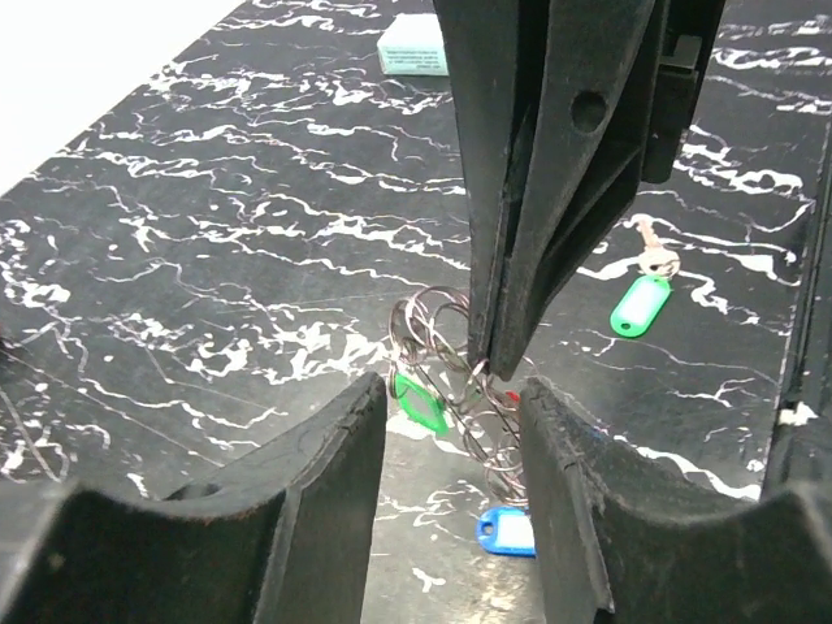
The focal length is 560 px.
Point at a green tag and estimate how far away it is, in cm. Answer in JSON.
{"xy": [640, 306], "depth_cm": 34.0}
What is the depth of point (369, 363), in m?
0.353
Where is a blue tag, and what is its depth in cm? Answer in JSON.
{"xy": [505, 533], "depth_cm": 27.2}
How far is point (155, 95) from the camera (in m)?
0.630
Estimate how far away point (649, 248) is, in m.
0.367
